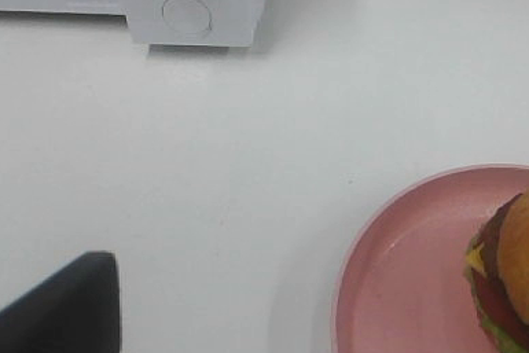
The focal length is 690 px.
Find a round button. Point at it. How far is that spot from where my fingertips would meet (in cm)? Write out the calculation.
Where the fingertips would meet: at (341, 304), depth ≈ 12.0 cm
Round button: at (184, 14), depth ≈ 49.9 cm
Ahead = object depth - fingertip depth = 49.9 - 12.0 = 37.9 cm
Right of the fingertips ≈ -11.3 cm
Down from the fingertips ≈ -11.2 cm
Distance = sqrt(ahead^2 + right^2 + down^2) = sqrt(37.9^2 + (-11.3)^2 + (-11.2)^2) = 41.1 cm
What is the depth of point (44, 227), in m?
0.418
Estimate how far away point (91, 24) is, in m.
0.553
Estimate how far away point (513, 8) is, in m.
0.567
